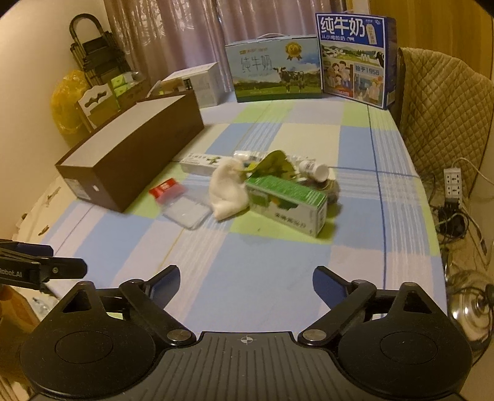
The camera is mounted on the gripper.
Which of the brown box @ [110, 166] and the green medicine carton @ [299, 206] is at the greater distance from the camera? Farther: the brown box
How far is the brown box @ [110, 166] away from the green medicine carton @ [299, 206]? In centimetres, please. They're about 32.9 centimetres apart.
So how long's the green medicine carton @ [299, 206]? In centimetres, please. It's about 11.4 centimetres long.
